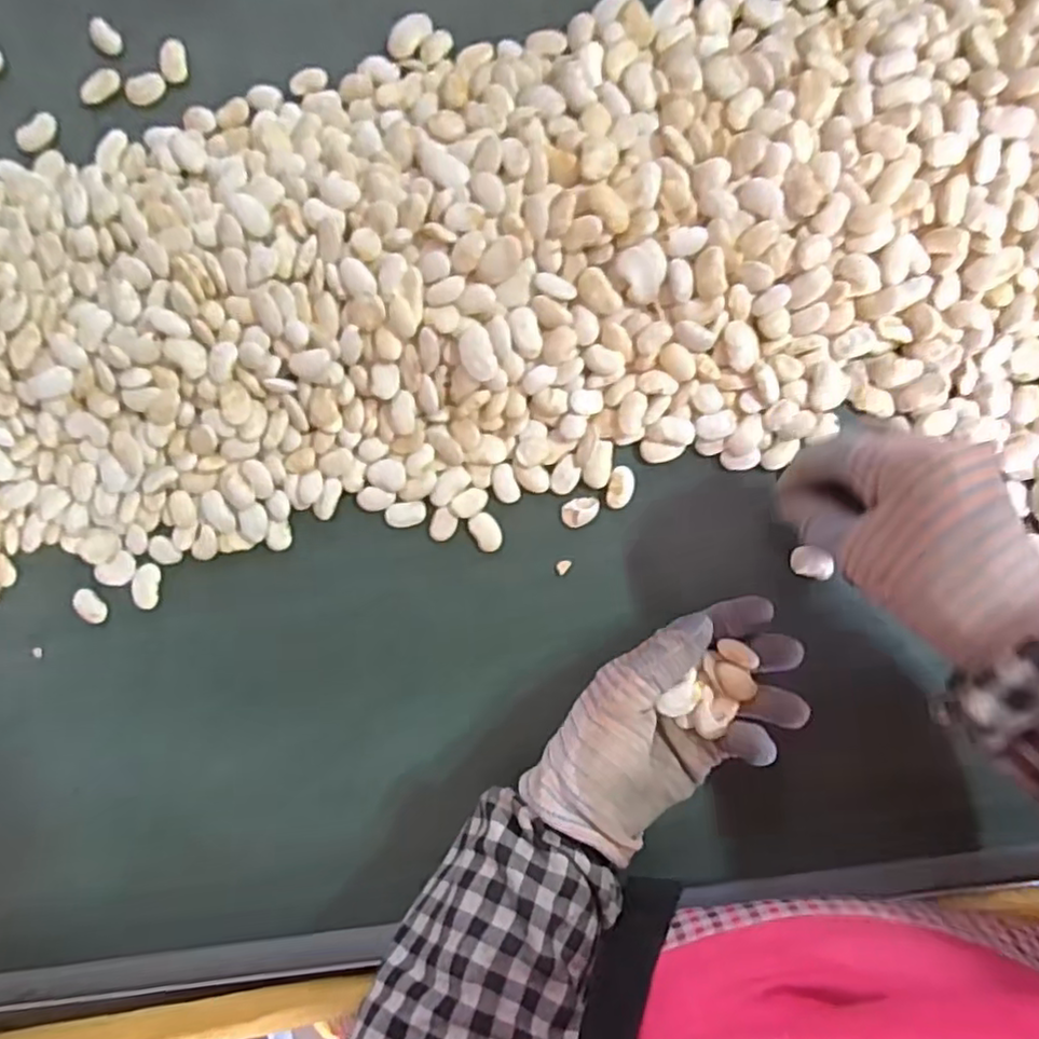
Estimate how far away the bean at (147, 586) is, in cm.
43.3
